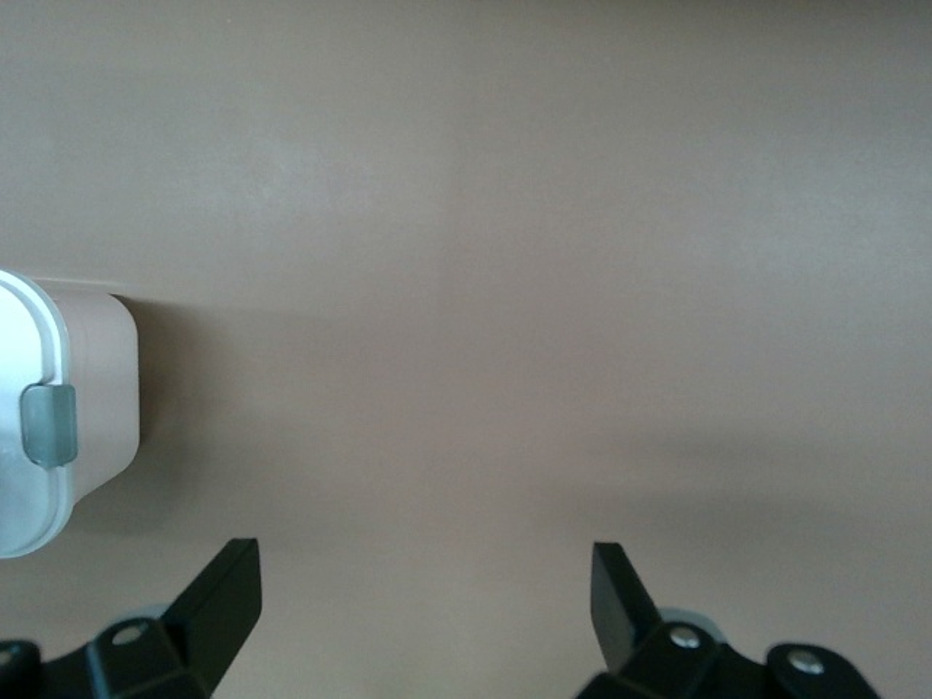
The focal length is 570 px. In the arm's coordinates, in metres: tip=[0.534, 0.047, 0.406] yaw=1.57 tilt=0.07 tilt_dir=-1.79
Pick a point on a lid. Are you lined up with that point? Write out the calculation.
Lid: at (37, 396)
Spot straight below the gripper: (481, 369)
Gap right in the image: about -0.332 m
Gap up in the image: about 0.003 m
Image right, in the arm's axes = (cos(yaw), sin(yaw)) = (cos(1.57), sin(1.57)) = (0.001, 1.000)
Image up, in the arm's axes = (-sin(yaw), cos(yaw)) = (-1.000, 0.001)
Move = gap right * image right + gap up * image up = -0.332 * (0.001, 1.000) + 0.003 * (-1.000, 0.001) = (-0.003, -0.332) m
Target = tip + move = (0.534, 0.047) + (-0.003, -0.332) = (0.531, -0.285) m
Length of the move = sqrt((-0.003)^2 + (-0.332)^2) = 0.332 m
Lined up (within 0.02 m)? 0.332 >= 0.02, so no
